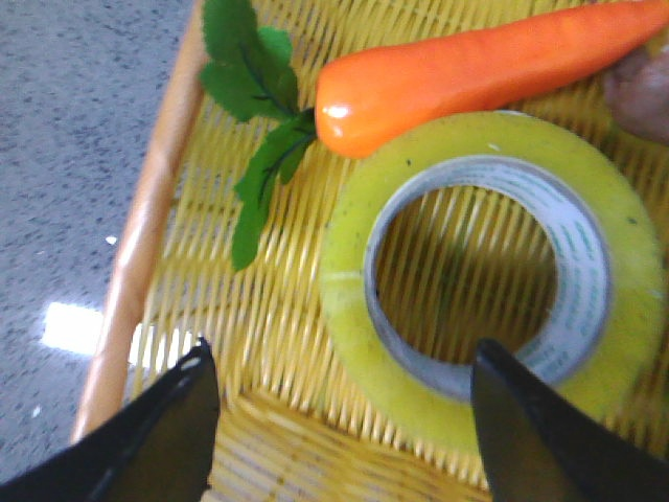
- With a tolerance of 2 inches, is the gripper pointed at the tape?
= No.
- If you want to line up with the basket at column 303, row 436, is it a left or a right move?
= left
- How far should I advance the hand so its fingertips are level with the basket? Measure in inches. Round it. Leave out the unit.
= 3
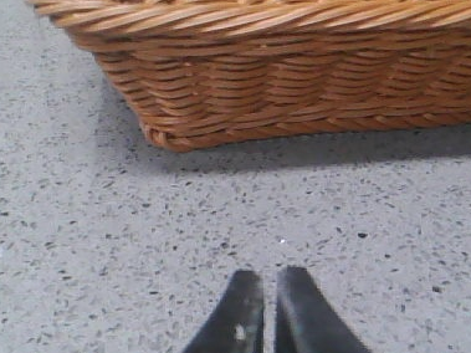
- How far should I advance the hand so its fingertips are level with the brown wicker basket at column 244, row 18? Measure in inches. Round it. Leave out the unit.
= 3
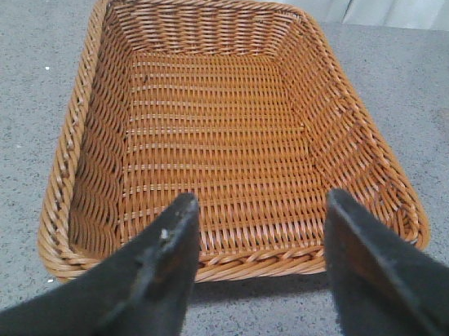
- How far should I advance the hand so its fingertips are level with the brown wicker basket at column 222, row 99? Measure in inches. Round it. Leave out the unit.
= 12
